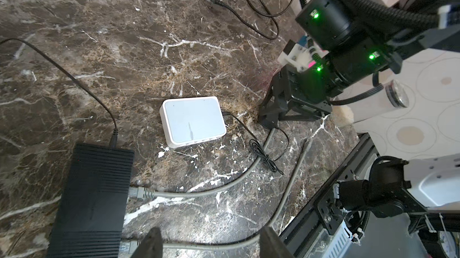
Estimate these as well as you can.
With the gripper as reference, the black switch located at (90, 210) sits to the left.
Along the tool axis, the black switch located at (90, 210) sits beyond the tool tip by 8.8 cm.
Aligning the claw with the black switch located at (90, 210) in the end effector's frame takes 13.0 cm left and 7.7 cm down.
